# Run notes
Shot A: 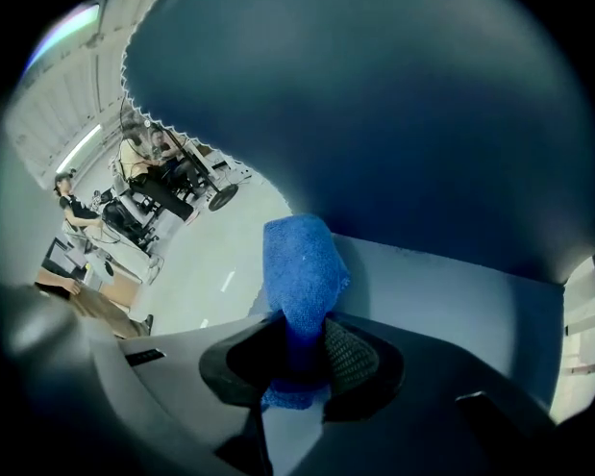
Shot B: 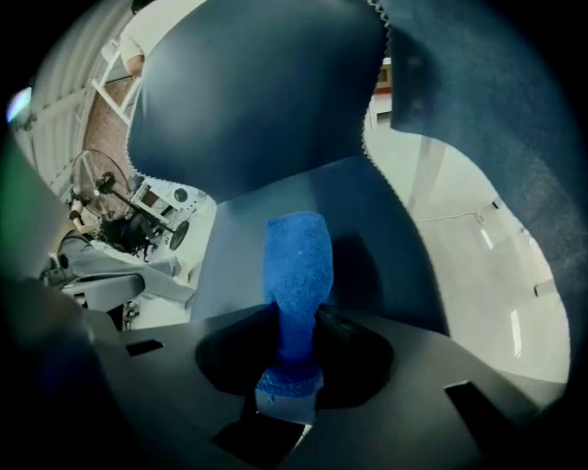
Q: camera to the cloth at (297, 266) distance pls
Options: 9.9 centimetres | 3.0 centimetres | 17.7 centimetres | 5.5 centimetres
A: 9.9 centimetres
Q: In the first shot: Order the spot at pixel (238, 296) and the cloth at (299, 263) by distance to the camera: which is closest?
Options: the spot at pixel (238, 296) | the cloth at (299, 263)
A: the cloth at (299, 263)
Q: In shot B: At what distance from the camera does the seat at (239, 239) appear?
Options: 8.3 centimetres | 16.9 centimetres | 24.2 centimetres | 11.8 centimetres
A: 24.2 centimetres
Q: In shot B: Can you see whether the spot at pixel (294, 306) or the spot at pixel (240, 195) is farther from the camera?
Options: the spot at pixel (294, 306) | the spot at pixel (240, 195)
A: the spot at pixel (240, 195)
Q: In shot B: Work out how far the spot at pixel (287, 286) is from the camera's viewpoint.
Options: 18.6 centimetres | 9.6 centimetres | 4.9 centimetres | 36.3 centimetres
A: 9.6 centimetres
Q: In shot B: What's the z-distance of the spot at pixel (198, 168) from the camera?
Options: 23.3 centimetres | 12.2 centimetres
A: 23.3 centimetres
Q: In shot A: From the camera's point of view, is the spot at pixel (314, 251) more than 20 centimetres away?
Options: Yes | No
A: No
